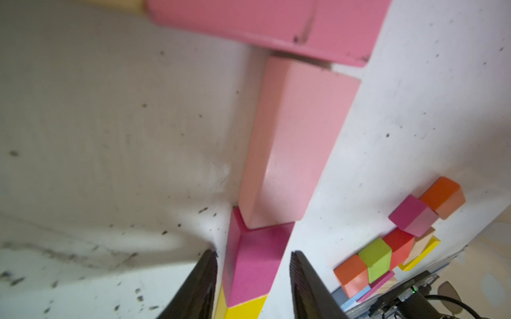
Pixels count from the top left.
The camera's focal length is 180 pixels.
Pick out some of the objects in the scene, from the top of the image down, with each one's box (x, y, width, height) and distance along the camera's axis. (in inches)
1. pink block: [239, 57, 121, 172], 2.2 in
2. orange block: [420, 177, 46, 43], 6.5 in
3. magenta block: [389, 195, 50, 42], 6.1 in
4. pink block: [222, 207, 72, 101], 3.5 in
5. natural wood block: [403, 227, 32, 37], 8.3 in
6. red block: [383, 228, 32, 42], 7.3 in
7. yellow block: [399, 236, 42, 35], 9.4 in
8. green block: [358, 238, 34, 45], 7.0 in
9. orange block: [334, 255, 35, 43], 6.9 in
10. pink block: [357, 270, 38, 33], 9.2 in
11. blue block: [332, 285, 38, 26], 8.5 in

